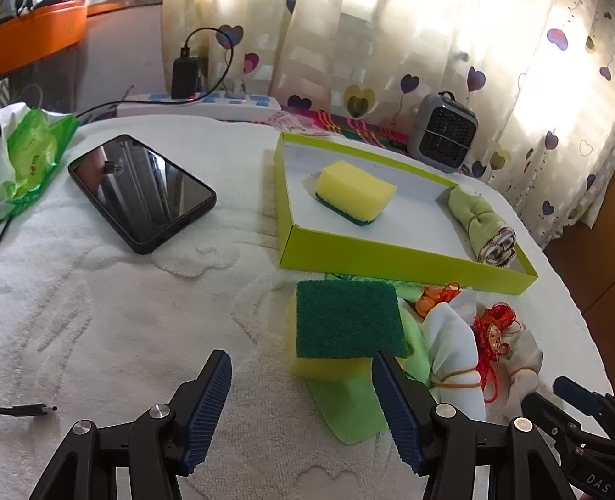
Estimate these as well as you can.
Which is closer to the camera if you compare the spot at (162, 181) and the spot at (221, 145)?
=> spot at (162, 181)
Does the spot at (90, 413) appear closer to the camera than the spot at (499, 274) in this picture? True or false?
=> true
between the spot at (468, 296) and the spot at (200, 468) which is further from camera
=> spot at (468, 296)
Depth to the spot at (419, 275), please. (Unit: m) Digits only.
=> 0.196
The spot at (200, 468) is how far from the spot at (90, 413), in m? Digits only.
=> 0.062
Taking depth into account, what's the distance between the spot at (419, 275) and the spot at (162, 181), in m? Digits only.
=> 0.211
